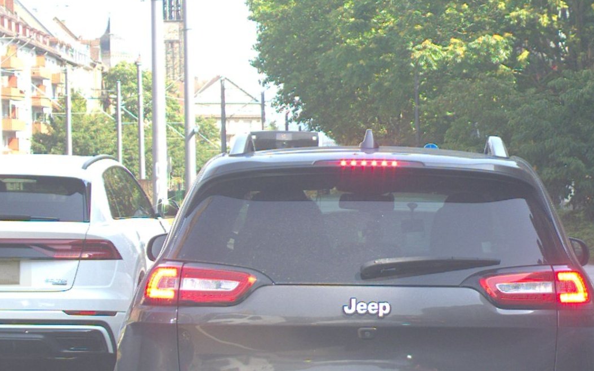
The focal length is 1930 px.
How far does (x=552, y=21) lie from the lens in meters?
64.9

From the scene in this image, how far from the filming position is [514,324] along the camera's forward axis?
248 inches

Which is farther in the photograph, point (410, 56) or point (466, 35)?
point (410, 56)

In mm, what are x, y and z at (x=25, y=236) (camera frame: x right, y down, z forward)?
(-1823, 343, 13038)

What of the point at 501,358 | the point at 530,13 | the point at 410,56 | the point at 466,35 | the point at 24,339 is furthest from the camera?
the point at 410,56

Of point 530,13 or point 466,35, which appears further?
point 466,35

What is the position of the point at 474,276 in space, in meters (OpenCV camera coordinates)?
(0.59, 0.30, 6.35)

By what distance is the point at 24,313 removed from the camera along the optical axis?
42.6 ft

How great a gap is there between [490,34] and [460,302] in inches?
2328

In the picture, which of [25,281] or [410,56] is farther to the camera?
[410,56]

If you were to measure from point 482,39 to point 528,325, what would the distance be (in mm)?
59143

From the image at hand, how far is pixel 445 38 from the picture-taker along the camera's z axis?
61538mm

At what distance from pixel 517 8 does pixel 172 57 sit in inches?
870

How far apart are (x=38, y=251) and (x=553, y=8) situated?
166 feet

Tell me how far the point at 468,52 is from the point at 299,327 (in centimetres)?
5607

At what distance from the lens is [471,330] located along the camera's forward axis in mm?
6199

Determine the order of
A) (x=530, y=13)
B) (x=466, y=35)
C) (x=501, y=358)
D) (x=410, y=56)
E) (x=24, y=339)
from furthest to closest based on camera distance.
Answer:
1. (x=410, y=56)
2. (x=466, y=35)
3. (x=530, y=13)
4. (x=24, y=339)
5. (x=501, y=358)

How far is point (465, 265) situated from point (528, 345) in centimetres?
34

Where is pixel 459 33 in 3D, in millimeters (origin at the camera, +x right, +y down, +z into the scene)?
(6378, -5927, 75498)

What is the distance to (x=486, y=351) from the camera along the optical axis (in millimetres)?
6257

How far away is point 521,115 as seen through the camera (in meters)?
41.6

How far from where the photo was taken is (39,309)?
42.6ft

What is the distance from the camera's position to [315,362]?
6.25m
